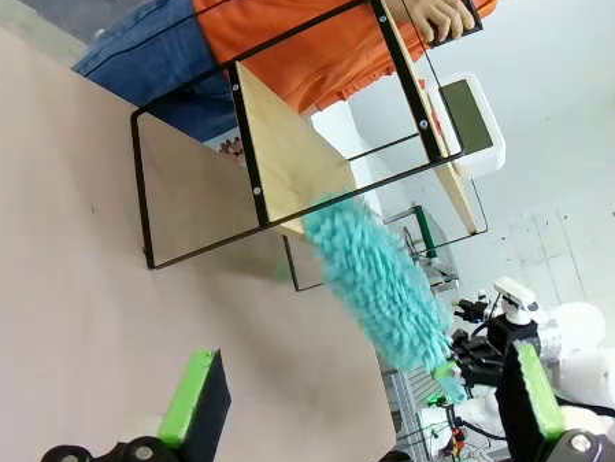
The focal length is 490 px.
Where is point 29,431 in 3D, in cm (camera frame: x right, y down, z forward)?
(-23.0, 16.4, 34.1)

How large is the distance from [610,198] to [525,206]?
0.77 metres

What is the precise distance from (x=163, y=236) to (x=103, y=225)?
108 millimetres

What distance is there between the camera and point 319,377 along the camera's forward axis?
3.048ft

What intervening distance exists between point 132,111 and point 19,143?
246 millimetres

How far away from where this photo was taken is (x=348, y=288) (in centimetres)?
57.6

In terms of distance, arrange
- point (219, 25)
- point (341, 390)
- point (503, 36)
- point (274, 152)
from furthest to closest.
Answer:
point (503, 36) → point (341, 390) → point (219, 25) → point (274, 152)

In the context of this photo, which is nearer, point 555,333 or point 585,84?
point 555,333

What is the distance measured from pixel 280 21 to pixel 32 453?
687mm

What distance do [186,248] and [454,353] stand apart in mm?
421

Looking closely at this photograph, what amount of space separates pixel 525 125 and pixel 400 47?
4.09 metres

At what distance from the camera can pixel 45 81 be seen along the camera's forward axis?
0.51m

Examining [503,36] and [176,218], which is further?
[503,36]

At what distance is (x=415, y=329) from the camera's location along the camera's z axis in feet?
1.94

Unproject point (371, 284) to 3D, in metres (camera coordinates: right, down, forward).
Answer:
(0.075, 0.062, 0.568)

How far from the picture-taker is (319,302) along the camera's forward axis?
1082mm

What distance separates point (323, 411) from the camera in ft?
2.90

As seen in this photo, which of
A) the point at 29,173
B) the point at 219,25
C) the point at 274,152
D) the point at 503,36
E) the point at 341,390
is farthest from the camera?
the point at 503,36

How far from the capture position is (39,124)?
48.0cm

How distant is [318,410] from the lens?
34.00 inches

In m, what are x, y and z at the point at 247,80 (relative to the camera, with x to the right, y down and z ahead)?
(-0.076, -0.190, 0.599)

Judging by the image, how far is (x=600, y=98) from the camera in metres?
3.79

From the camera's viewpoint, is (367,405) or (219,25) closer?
(219,25)
